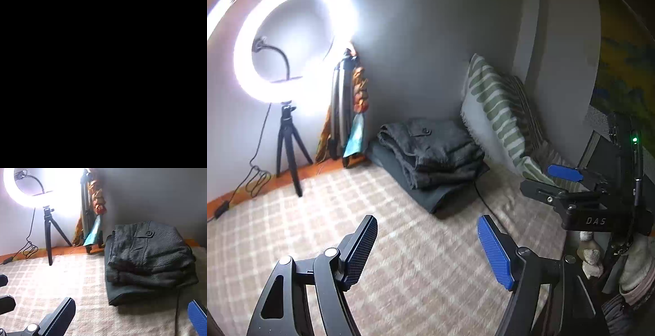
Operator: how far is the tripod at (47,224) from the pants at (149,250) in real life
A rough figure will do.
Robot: I get 37 cm.
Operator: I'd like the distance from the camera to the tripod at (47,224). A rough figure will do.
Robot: 48 cm from the camera.
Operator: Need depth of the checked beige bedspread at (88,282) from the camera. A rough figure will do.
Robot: 41 cm from the camera.
